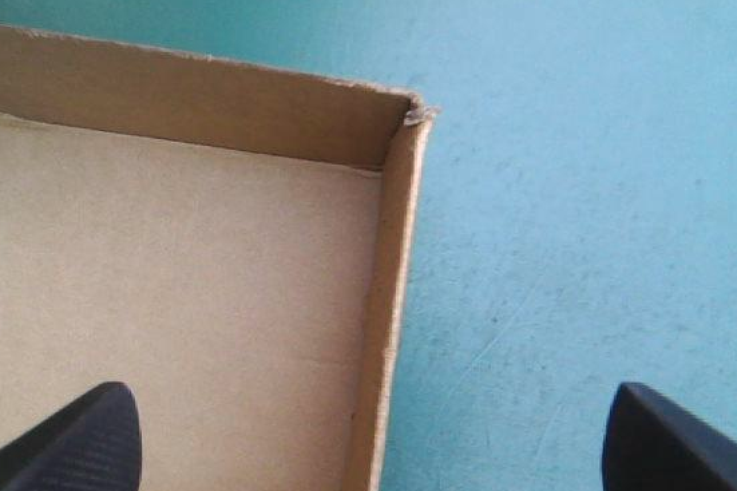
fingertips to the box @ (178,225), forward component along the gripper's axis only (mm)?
approx. 191 mm
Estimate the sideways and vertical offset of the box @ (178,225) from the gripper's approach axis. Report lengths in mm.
left: 88 mm and down: 23 mm
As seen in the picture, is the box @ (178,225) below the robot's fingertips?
no
